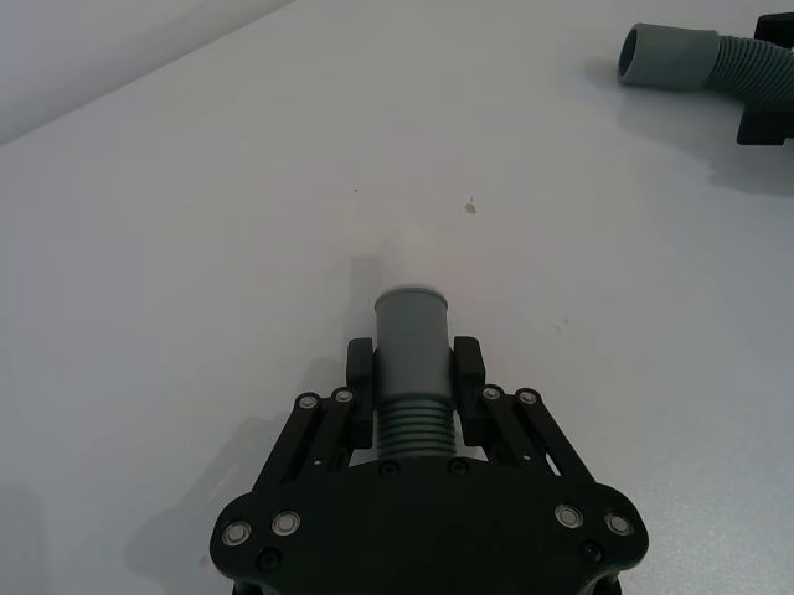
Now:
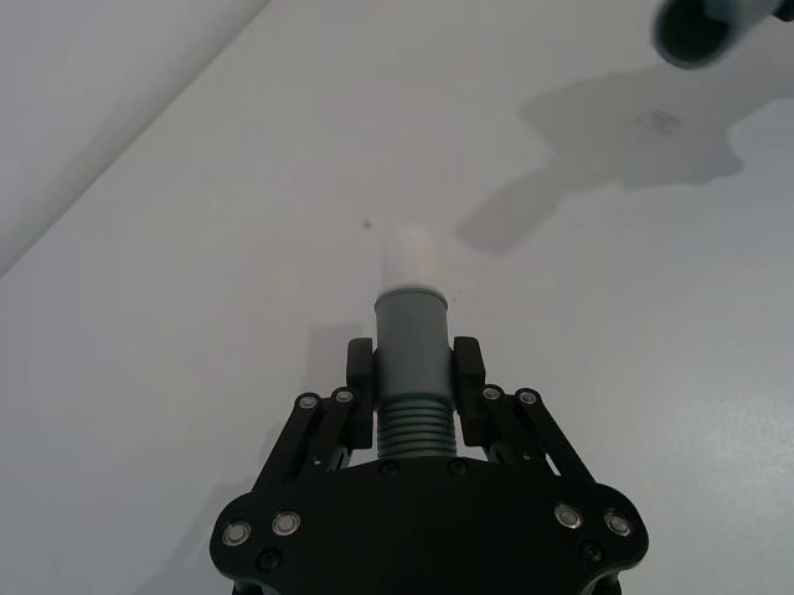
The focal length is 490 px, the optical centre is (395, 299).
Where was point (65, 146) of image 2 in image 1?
[159, 27]
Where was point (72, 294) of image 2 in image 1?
[115, 185]
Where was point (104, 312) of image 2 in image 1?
[145, 218]
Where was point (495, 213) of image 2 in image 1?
[635, 247]
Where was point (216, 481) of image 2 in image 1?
[218, 464]
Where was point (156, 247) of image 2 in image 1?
[227, 163]
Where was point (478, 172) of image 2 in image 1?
[622, 195]
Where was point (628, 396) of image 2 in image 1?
[771, 526]
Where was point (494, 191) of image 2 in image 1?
[637, 221]
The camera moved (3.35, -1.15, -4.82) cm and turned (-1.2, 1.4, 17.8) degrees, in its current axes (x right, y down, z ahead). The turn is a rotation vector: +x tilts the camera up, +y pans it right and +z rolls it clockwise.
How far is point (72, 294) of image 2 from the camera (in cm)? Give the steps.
In image 1: (115, 185)
Lens distortion: small
Without the rotation = (115, 185) rotated by (1.2, -1.4, -17.8) degrees = (75, 267)
Parallax in y = 267 - 294 = -27 px
Pixels from centre = 267 - 299 = -32 px
Depth = (focal length × move down - pixels from centre × move ahead) / parallax = (490 × (-1.15) - (-32) × (-4.82)) / (-27) = (-563.5 - 154.24) / (-27) = -717.74 / (-27) = 26.6 cm
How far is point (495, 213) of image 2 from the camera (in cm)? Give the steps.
In image 1: (635, 247)
Lens distortion: small
Without the rotation = (635, 247) rotated by (1.2, -1.4, -17.8) degrees = (593, 169)
Parallax in x = 593 - 495 = 98 px
Pixels from centre = 593 - 395 = 198 px
Depth = (focal length × move right - pixels from centre × move ahead) / parallax = (490 × 3.35 - 198 × (-4.82)) / 98 = (1641.5 - (-954.36)) / 98 = 2595.86 / 98 = 26.5 cm
